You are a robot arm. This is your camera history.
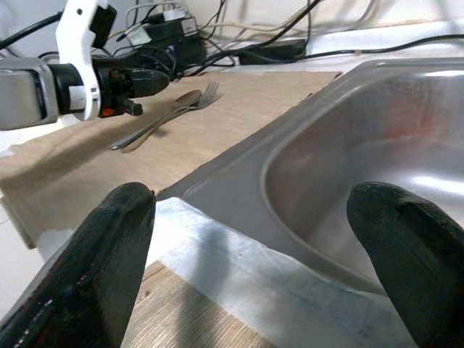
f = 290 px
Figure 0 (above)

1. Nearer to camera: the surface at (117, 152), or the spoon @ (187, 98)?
The surface at (117, 152).
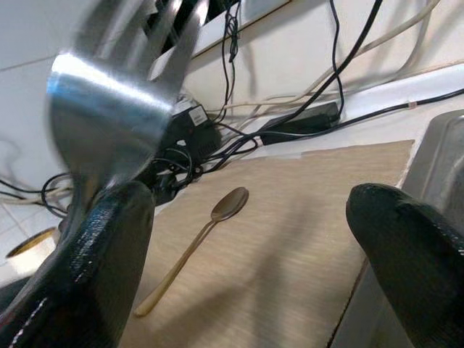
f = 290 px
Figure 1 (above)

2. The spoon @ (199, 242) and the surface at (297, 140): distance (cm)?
~25.4cm.
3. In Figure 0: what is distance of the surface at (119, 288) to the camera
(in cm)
~7.0cm.
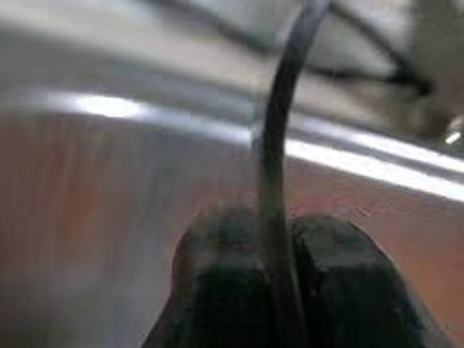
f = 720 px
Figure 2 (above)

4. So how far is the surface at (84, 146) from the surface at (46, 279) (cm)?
~7.3cm.
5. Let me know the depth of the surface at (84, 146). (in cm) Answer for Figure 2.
~31.0cm.
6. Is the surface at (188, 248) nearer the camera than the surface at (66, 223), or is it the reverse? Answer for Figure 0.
The surface at (188, 248).
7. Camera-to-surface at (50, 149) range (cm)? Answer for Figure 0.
~39.3cm.
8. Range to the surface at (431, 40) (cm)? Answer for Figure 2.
~29.7cm.
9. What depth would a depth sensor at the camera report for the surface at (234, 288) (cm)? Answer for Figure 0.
~12.9cm.
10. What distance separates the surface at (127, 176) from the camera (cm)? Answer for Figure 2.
~32.1cm.
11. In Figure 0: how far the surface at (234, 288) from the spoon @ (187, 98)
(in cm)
~36.1cm.
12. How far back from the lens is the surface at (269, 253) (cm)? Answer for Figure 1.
~24.8cm.
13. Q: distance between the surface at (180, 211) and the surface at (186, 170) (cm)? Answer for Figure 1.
~13.4cm.
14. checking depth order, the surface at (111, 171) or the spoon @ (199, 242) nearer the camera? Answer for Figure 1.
The surface at (111, 171).
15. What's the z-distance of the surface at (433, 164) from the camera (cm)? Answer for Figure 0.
~41.2cm.
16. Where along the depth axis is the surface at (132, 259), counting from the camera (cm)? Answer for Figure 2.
~34.4cm.
